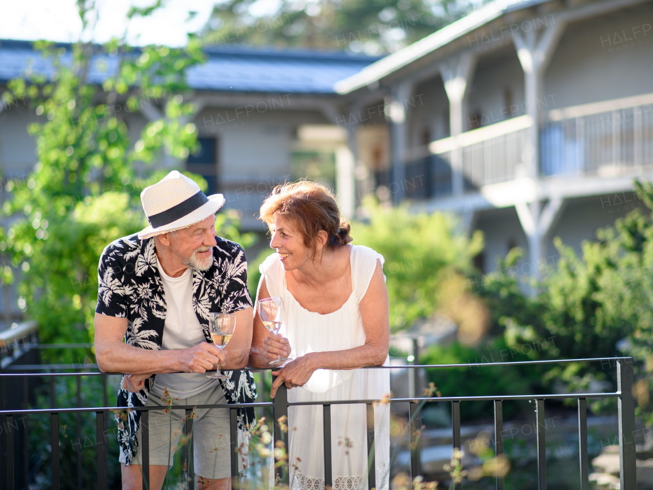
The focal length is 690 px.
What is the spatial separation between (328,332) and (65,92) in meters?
6.13

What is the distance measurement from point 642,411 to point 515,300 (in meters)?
1.56

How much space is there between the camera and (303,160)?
41231 mm

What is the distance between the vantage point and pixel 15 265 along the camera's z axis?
265 inches

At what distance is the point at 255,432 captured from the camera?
2.62 metres

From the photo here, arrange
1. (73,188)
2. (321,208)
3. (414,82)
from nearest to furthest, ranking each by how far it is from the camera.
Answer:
(321,208), (73,188), (414,82)

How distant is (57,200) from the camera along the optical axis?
7.26 metres

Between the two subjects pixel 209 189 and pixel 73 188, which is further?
pixel 209 189

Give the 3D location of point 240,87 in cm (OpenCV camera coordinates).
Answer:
(-205, -374, 1647)

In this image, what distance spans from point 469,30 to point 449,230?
334cm

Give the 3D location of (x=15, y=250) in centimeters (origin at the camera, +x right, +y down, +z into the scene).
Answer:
(-294, 5, 657)

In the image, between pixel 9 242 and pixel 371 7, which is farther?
pixel 371 7

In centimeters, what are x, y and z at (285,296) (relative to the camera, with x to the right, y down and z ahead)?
(-18, 23, 305)

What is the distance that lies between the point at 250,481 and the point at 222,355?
698mm

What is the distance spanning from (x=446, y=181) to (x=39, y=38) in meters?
8.98

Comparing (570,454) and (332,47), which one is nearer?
(570,454)

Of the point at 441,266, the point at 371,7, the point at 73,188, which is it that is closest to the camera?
the point at 73,188

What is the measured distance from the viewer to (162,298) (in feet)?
9.48

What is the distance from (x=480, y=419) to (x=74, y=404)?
15.3 feet

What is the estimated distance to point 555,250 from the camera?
11.9 meters

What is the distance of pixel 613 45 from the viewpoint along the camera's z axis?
11650 mm

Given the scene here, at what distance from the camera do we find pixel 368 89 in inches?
648

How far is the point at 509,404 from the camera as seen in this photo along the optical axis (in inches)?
319
